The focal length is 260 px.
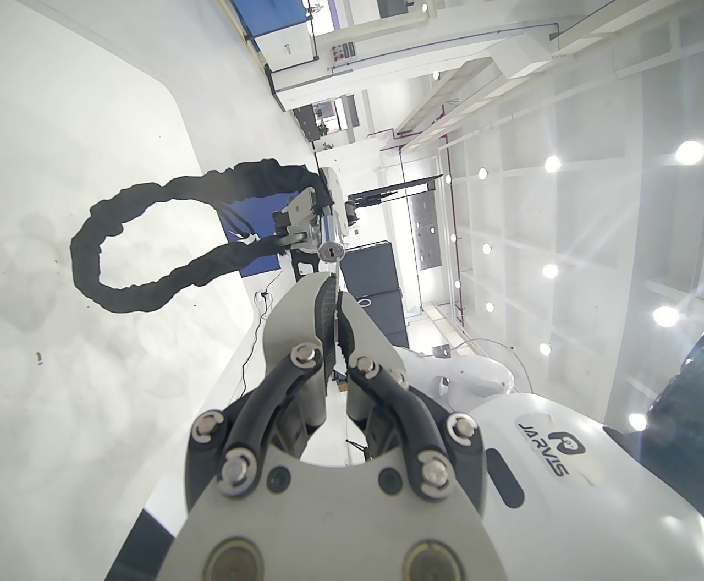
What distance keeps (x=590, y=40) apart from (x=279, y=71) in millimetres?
4307

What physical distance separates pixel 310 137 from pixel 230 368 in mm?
6345

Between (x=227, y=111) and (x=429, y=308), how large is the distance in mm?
5967

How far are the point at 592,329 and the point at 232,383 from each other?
4.694 m

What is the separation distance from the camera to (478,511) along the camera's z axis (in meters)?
0.057

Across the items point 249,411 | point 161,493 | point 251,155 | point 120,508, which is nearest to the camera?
point 249,411

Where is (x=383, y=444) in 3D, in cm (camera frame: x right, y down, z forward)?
(1.5, 4.7, 8.2)

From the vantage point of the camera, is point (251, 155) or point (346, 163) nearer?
point (251, 155)

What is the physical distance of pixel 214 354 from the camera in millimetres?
521

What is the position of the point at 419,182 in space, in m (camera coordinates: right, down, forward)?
(0.694, -0.930, 2.163)

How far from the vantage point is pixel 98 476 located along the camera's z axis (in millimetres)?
250

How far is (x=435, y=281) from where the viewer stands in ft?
22.188

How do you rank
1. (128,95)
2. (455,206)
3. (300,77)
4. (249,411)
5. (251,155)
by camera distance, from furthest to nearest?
(455,206), (300,77), (251,155), (128,95), (249,411)

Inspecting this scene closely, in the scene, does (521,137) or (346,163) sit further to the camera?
(346,163)

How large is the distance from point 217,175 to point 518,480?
42.8cm

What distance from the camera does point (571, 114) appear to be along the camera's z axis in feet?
10.427

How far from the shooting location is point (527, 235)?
4.350 m

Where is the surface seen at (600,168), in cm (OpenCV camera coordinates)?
(327.2, -156.5, 300.5)

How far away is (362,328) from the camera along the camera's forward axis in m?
0.105

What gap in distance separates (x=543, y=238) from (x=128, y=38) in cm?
527.5

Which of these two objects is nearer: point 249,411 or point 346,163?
point 249,411

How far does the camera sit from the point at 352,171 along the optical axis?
6.629 m

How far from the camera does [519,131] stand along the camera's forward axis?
4.041 m
